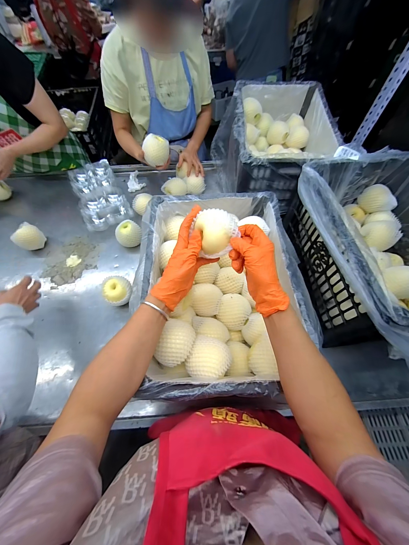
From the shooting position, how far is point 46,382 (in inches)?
23.36

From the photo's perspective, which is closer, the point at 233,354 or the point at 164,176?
the point at 233,354

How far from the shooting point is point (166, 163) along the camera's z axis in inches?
29.25

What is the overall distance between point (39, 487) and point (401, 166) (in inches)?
38.28

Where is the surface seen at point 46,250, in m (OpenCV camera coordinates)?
(-0.631, -0.086, 0.814)

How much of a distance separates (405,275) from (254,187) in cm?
51.0

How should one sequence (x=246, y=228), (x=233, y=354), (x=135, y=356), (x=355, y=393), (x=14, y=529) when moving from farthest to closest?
(x=355, y=393) > (x=233, y=354) > (x=246, y=228) > (x=135, y=356) > (x=14, y=529)

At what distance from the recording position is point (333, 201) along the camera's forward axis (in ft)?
1.648

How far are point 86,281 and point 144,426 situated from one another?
502mm

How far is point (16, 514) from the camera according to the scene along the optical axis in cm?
16.5

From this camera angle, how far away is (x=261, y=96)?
0.849 metres

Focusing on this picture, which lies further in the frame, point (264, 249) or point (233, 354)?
point (233, 354)

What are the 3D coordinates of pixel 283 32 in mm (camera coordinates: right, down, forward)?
(485, -1473, 1250)

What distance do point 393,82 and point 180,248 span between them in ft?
3.024

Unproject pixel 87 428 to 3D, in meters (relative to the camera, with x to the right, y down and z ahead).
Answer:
(-0.159, 0.212, 0.277)

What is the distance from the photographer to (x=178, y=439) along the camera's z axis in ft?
0.771

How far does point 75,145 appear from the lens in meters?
1.005

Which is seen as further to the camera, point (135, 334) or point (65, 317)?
point (65, 317)

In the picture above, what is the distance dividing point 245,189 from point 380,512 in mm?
768

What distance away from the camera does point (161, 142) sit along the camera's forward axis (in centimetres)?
69.6

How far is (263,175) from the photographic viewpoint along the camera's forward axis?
0.692 meters

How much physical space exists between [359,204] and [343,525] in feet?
2.553

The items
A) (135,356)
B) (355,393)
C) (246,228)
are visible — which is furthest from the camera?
(355,393)
